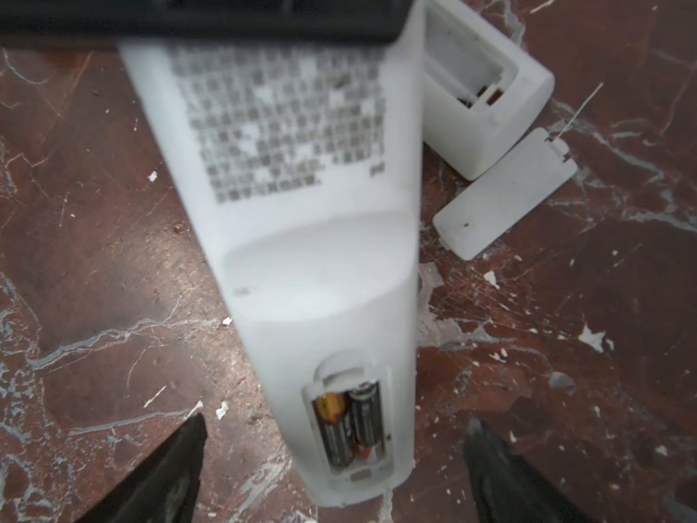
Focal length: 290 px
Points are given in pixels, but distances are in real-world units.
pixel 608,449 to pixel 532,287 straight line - 0.073 m
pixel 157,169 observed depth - 0.148 m
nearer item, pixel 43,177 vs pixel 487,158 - pixel 487,158
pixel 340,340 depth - 0.072 m
